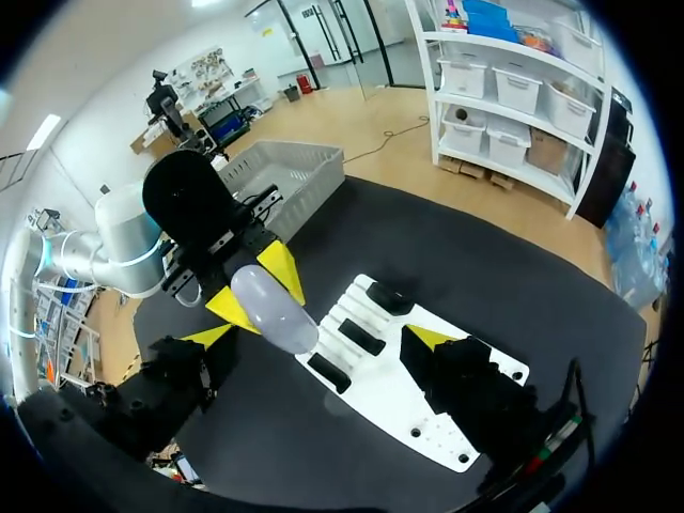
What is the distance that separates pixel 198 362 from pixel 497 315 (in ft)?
1.076

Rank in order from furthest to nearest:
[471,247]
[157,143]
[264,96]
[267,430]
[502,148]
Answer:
[264,96]
[157,143]
[502,148]
[471,247]
[267,430]

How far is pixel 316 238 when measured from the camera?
0.412 metres

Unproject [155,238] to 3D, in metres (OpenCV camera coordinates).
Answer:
(-0.246, -0.015, 0.255)

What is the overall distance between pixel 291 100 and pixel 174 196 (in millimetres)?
4518

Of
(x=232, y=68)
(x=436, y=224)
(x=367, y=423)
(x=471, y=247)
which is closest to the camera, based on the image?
(x=367, y=423)

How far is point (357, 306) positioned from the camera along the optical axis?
1.009 feet

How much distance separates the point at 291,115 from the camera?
304.2 cm

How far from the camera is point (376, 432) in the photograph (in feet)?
0.674

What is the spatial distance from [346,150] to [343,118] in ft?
2.690

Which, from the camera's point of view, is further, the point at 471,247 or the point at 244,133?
the point at 244,133

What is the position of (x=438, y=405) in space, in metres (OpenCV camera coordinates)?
(0.040, 0.057, 0.061)

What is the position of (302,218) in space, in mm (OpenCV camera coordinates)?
(-48, -59, 434)

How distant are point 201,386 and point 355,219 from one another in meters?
0.376

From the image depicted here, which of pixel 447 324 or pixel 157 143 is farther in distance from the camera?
pixel 157 143

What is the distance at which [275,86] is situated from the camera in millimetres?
3760

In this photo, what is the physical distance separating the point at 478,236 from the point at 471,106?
119.3 cm

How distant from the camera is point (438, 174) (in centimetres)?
144.1

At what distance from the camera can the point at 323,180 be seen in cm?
42.6

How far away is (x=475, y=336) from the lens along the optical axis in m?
0.233

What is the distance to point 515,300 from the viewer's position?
9.11 inches

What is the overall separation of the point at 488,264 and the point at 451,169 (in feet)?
4.687

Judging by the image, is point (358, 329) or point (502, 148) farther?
point (502, 148)
